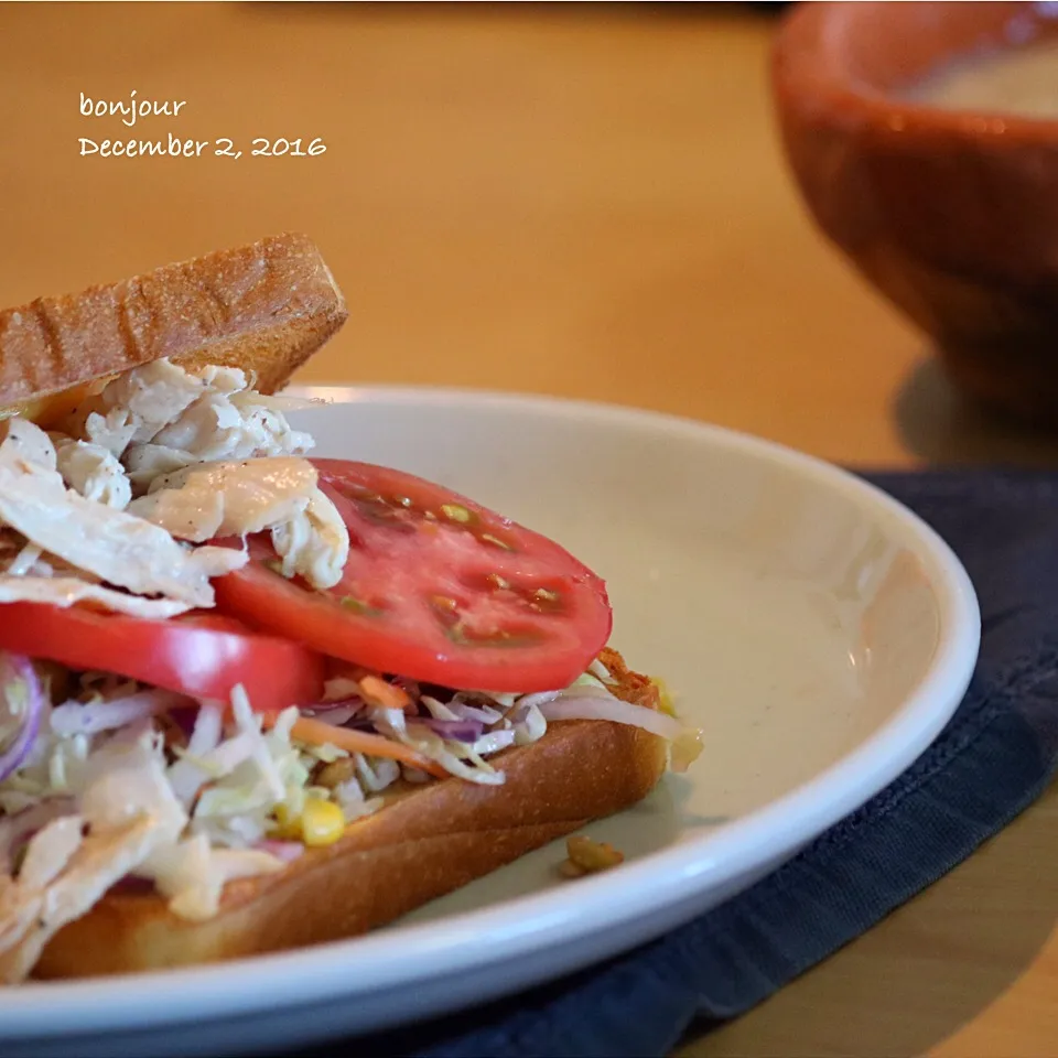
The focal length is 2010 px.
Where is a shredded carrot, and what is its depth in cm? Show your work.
Position in the image: (363, 744)
Edges: (293, 724), (447, 773)
Apparent span = sqrt((447 - 293)^2 + (773 - 724)^2) = 162 px
Actual span ≈ 2.7 cm
Distance = focal length * actual span / apparent span = 2010 * 2.7 / 162 = 33.5 cm
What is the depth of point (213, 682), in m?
0.324
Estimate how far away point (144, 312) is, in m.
0.332
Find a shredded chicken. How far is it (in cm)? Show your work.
Position in the image: (228, 496)
Edges: (131, 511), (314, 483)
Apparent span = sqrt((314 - 131)^2 + (511 - 483)^2) = 185 px
Actual span ≈ 3.2 cm
Distance = focal length * actual span / apparent span = 2010 * 3.2 / 185 = 34.8 cm
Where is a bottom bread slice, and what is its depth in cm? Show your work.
Position in the image: (387, 853)
Edges: (39, 976), (665, 743)
Apparent span = sqrt((665 - 39)^2 + (976 - 743)^2) = 668 px
Actual span ≈ 11.2 cm
Distance = focal length * actual span / apparent span = 2010 * 11.2 / 668 = 33.7 cm
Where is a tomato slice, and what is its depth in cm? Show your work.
Position in the image: (432, 589)
Edges: (250, 552), (611, 625)
Apparent span = sqrt((611 - 250)^2 + (625 - 552)^2) = 368 px
Actual span ≈ 6.6 cm
Distance = focal length * actual span / apparent span = 2010 * 6.6 / 368 = 36.0 cm
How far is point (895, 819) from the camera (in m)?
0.358
